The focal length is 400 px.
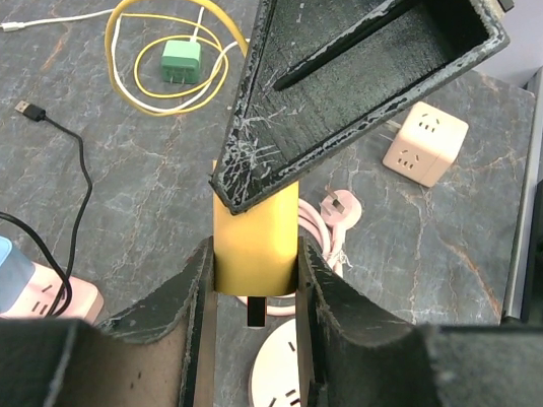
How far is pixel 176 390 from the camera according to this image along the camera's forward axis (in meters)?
0.066

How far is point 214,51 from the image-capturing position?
0.489m

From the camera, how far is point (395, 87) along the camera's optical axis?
0.336 ft

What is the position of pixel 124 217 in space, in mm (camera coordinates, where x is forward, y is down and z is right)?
(359, 13, -134)

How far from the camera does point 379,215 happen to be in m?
0.391

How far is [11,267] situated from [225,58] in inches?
12.91

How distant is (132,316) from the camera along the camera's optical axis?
0.079m

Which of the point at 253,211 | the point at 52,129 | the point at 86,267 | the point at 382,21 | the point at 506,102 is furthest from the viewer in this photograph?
the point at 506,102

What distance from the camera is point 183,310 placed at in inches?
3.25

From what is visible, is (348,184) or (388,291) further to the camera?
(348,184)

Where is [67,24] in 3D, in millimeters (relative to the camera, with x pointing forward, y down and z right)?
(484, -223, -254)

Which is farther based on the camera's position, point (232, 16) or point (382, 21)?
point (232, 16)

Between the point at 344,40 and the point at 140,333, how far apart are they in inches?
3.24

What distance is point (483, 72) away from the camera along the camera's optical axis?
1.886ft

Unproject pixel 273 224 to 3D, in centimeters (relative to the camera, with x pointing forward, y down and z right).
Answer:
(12.4, 0.7, 0.1)

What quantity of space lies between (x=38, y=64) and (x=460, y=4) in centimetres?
48.3

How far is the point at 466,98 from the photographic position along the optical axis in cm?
49.4

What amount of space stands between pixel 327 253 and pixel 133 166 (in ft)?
0.671

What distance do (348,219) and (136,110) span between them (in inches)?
9.98

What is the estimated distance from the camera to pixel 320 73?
0.105 metres

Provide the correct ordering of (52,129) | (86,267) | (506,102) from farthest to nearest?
(506,102) → (52,129) → (86,267)

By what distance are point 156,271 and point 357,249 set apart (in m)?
0.181
